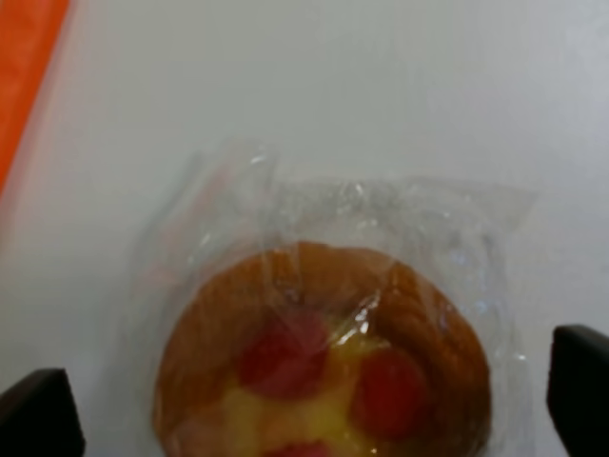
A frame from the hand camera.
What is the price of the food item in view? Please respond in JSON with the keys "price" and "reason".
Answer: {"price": null, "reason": "The price cannot be determined from the photo."}
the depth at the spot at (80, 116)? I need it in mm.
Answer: 153
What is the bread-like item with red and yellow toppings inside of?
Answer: A clear plastic wrapper
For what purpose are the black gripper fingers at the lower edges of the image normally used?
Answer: They are normally used to grasp and hold objects.
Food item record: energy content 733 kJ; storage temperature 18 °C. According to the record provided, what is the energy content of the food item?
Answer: 733 kJ
